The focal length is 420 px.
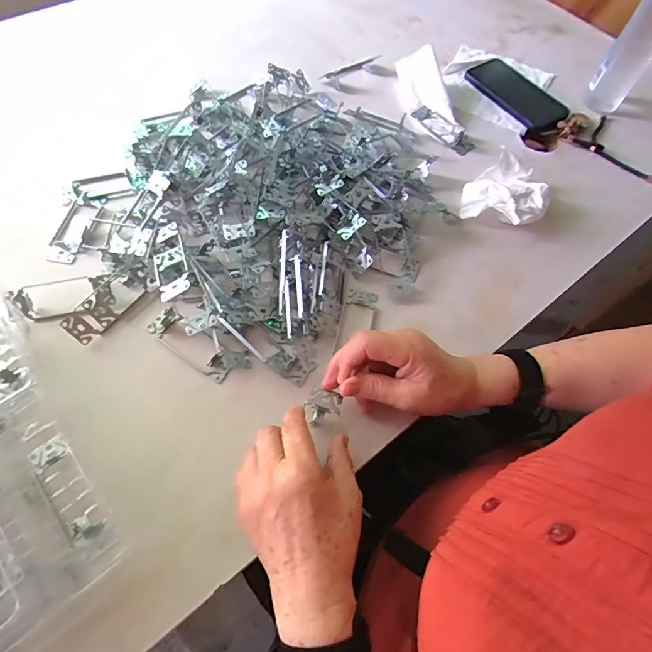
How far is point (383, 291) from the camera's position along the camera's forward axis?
0.484m

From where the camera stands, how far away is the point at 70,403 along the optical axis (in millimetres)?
400

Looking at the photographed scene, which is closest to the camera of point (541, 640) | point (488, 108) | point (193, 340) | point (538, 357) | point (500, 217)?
point (541, 640)

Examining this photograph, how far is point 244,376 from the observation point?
438 mm

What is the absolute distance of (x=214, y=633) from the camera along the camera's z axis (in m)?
0.927

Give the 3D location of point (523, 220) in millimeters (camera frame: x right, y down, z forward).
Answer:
(237, -127, 509)

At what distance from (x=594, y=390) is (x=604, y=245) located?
0.772 feet

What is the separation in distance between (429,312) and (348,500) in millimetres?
237

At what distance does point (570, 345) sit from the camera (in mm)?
398

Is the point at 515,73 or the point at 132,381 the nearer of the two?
the point at 132,381

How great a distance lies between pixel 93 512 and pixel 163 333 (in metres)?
0.183

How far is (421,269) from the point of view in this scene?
497mm

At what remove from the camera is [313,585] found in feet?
0.957

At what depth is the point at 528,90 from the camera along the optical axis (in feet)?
2.060

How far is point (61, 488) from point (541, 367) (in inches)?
17.03

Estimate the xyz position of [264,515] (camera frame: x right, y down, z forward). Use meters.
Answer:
(-0.045, 0.139, 0.312)

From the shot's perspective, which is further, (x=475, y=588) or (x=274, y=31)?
(x=274, y=31)

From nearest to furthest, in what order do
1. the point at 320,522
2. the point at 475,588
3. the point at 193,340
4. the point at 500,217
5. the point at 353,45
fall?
1. the point at 475,588
2. the point at 320,522
3. the point at 193,340
4. the point at 500,217
5. the point at 353,45

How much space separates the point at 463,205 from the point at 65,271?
1.577 feet

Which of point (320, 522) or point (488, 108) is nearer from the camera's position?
point (320, 522)

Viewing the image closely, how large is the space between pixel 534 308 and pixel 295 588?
37.9 centimetres

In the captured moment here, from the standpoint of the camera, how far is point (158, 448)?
399mm

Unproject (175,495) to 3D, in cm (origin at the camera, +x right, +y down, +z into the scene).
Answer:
(-13.3, 15.0, 37.6)
